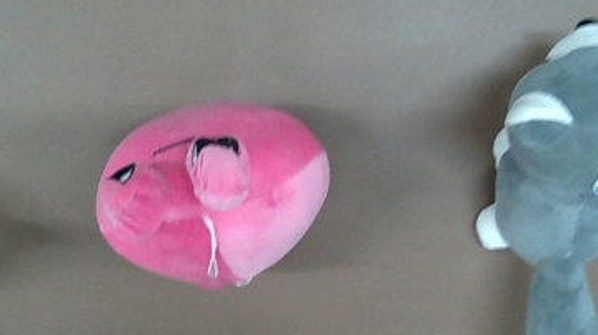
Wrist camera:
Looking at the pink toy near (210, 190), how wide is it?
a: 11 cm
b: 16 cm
b: 16 cm

